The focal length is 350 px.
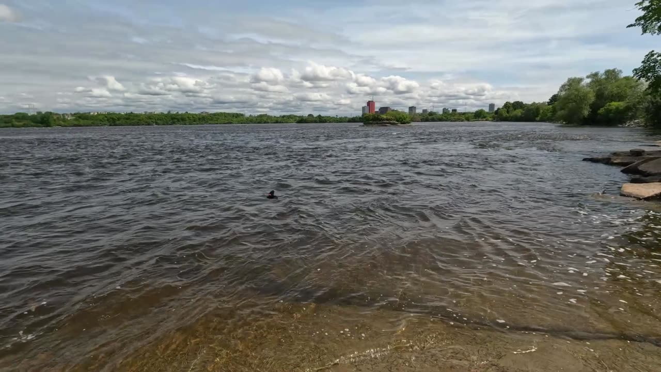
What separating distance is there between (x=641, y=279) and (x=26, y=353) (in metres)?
10.5

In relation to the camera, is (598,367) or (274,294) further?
(274,294)

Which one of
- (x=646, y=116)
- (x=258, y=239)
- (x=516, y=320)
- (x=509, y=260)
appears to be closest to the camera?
(x=516, y=320)

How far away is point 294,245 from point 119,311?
411 cm

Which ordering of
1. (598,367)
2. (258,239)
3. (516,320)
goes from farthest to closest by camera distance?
(258,239) > (516,320) > (598,367)

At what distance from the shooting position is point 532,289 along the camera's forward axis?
21.1 feet

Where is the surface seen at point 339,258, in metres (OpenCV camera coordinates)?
(0.20, 1.70, 8.17)

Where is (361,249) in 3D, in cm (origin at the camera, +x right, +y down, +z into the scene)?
(76, 158, 867)

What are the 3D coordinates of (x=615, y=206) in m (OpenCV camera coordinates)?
(9.91, 0.71, 12.16)

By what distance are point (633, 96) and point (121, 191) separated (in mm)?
89829

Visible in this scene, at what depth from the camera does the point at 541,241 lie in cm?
886

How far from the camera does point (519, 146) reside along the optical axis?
3856 centimetres

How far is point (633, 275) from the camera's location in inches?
273

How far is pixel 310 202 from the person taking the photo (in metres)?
14.1

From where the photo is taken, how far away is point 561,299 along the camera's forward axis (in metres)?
6.05

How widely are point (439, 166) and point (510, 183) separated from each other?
7867 millimetres

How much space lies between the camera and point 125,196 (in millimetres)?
15344

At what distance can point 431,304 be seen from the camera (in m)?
6.05

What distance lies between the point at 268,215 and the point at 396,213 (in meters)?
4.42

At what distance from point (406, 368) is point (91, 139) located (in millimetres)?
77238

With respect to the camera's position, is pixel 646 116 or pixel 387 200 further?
pixel 646 116

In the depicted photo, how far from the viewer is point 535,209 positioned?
39.4 ft
